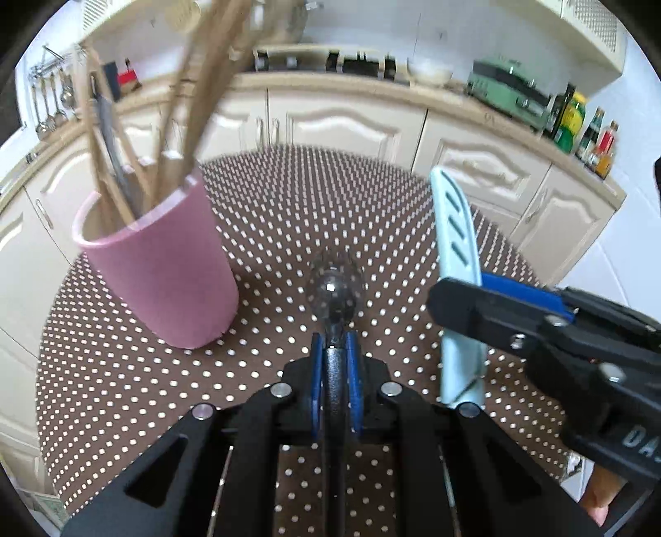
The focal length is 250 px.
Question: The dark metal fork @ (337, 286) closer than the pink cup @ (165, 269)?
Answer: no

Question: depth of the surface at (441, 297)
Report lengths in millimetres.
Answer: Looks like 83 mm.

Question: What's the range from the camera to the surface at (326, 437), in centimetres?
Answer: 9.6 cm, roughly.

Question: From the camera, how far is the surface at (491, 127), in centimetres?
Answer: Somewhere near 45.7 cm.

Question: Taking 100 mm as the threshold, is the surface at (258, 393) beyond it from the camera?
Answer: no

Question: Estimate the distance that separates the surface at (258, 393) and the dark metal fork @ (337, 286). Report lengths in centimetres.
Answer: 6.8 cm or so.

